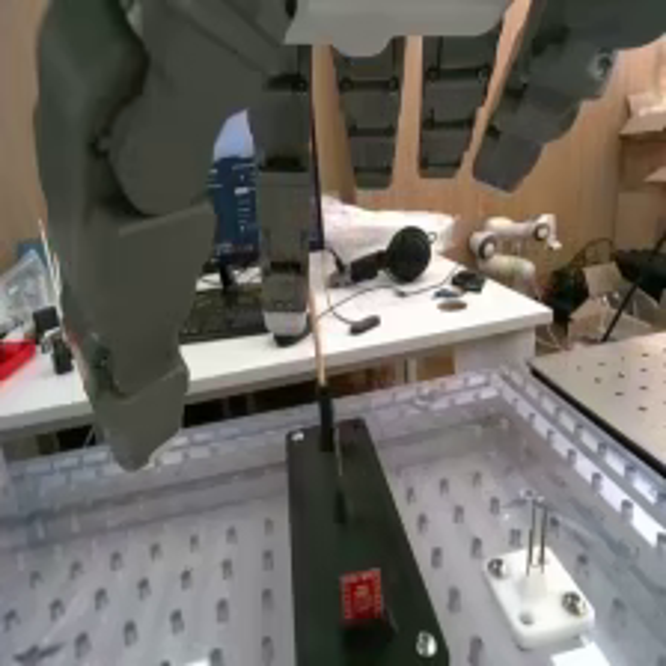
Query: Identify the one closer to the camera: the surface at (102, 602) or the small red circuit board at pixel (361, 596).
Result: small red circuit board at pixel (361, 596)
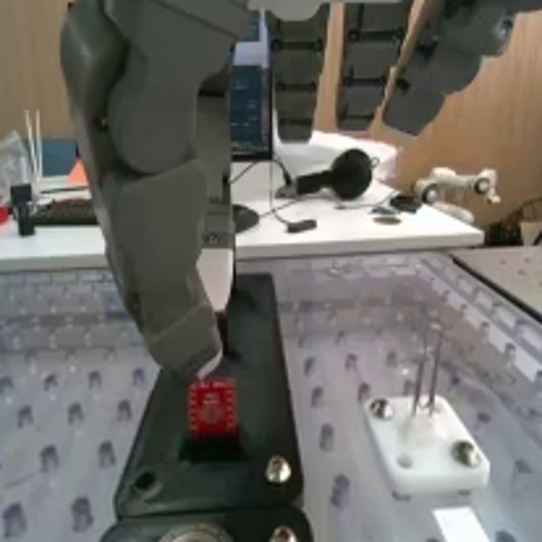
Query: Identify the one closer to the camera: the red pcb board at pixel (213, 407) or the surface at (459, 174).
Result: red pcb board at pixel (213, 407)
